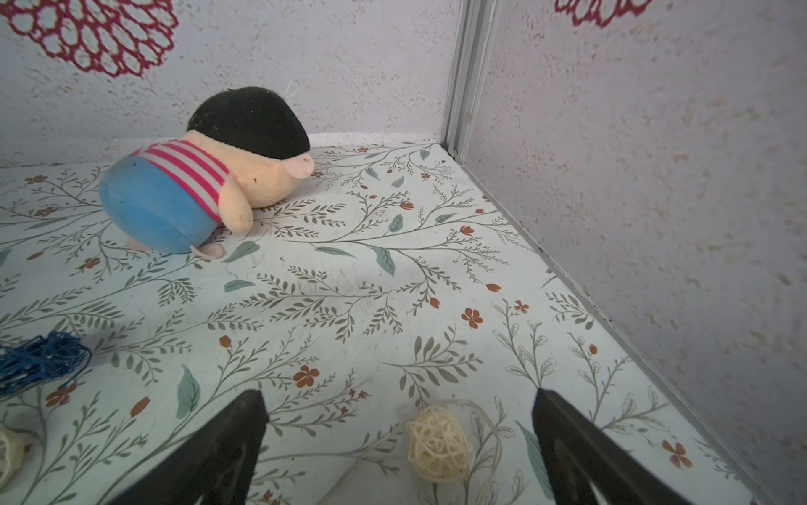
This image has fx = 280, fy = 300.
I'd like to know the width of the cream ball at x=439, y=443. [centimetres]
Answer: Around 3.0 centimetres, I'd say.
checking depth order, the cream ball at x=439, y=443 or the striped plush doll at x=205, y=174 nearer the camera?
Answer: The cream ball is nearer the lens.
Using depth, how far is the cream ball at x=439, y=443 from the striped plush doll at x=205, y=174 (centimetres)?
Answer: 24.7 centimetres
